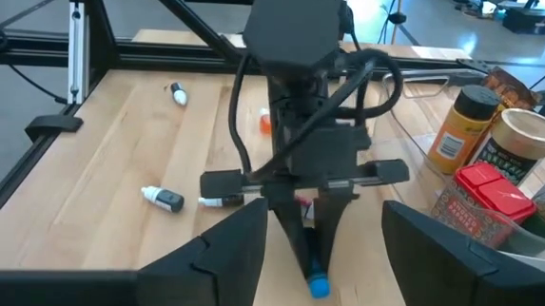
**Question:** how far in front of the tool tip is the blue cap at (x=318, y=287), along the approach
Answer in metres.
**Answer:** approx. 0.102m

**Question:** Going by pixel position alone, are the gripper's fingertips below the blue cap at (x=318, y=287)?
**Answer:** no

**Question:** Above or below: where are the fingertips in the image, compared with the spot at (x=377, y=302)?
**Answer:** above

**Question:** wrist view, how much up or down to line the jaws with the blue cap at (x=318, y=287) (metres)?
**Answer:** down: 0.131m

